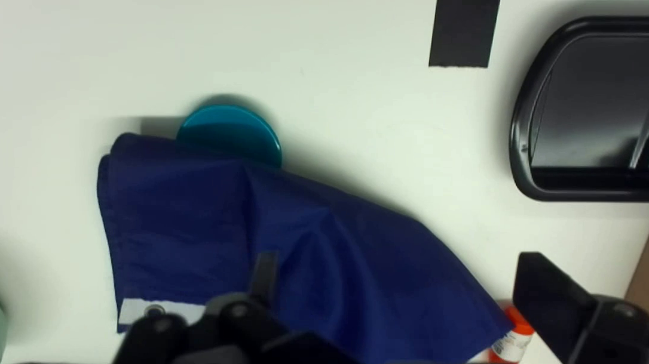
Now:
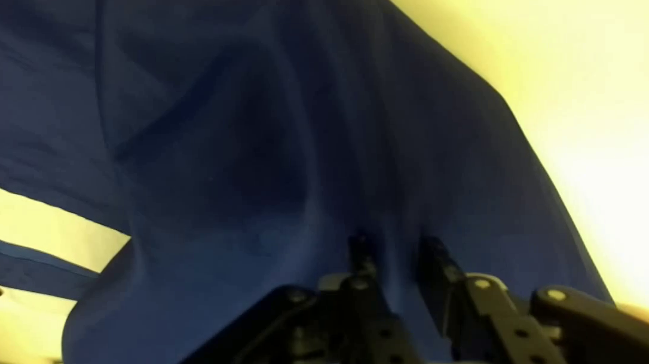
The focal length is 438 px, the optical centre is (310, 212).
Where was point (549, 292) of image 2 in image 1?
on the gripper
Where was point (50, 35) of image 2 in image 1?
[201, 227]
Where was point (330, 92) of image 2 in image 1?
[347, 248]
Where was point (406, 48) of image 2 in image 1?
[372, 219]
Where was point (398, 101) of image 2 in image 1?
[374, 243]
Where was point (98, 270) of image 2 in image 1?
hidden
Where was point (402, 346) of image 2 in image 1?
on the gripper
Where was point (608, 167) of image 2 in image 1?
[476, 238]
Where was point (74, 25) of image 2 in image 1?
[213, 221]
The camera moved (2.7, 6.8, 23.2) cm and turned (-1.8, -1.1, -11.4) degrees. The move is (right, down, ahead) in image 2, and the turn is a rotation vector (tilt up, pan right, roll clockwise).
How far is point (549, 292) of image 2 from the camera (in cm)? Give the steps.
Match in image 1: it moves with the camera, so can't triangulate
Depth by eye ~ 12.1 cm
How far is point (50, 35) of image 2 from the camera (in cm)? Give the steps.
Match in image 1: (201, 227)
Lens distortion: small
Without the rotation = (201, 227) rotated by (1.8, 1.1, 11.4) degrees = (210, 192)
Shift in x = 210 - 50 = 160 px
Pixels from centre = 210 - 310 = -100 px
Depth = (focal length * move right - pixels from centre * move ahead) / shift = (438 * 2.7 - (-100) * 23.2) / 160 = (1182.6 - (-2320)) / 160 = 3502.6 / 160 = 21.9 cm
